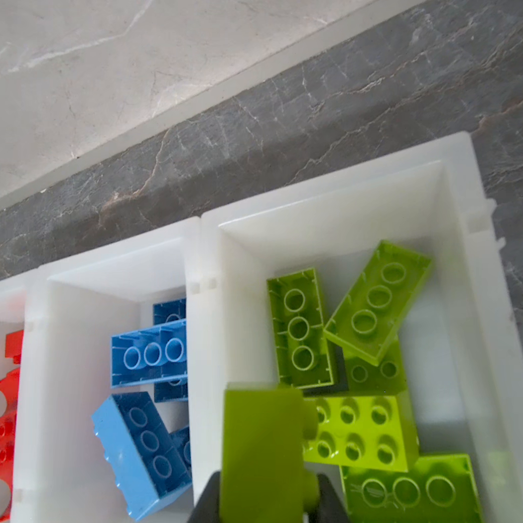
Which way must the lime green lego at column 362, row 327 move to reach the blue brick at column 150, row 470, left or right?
Left
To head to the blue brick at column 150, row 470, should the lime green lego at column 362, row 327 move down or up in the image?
Down
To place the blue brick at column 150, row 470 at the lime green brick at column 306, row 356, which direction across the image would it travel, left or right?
Right
